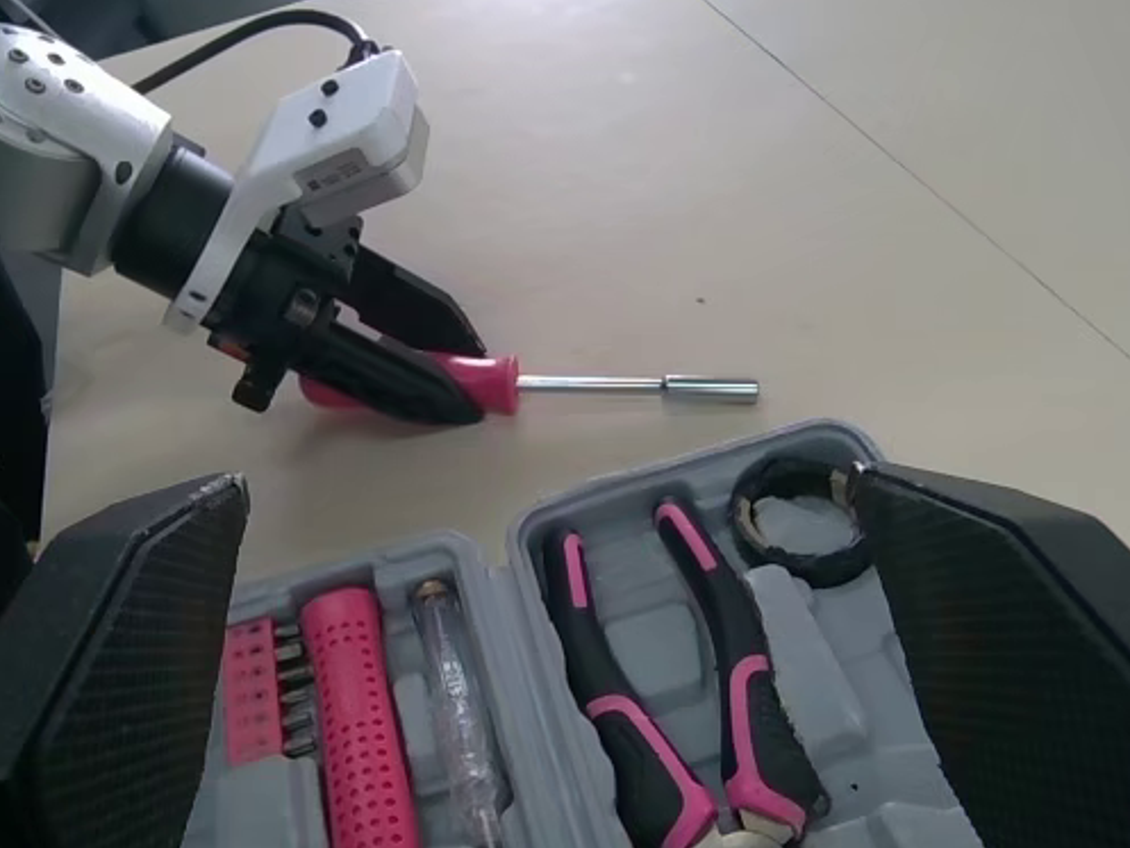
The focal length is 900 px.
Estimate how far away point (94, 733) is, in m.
0.063
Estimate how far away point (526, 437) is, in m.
0.338
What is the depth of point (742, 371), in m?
0.344
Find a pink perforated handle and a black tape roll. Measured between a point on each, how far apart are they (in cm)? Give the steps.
Pink perforated handle: pixel (364, 778), depth ≈ 24.1 cm
Black tape roll: pixel (774, 478), depth ≈ 28.7 cm
Difference across the image ≈ 14.9 cm
Depth difference = 28.7 - 24.1 = 4.6 cm
Straight-line distance = sqrt(difference across the image^2 + depth difference^2) = sqrt(14.9^2 + 4.6^2) = 15.6 cm
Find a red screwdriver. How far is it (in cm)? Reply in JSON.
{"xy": [496, 383], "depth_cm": 34.1}
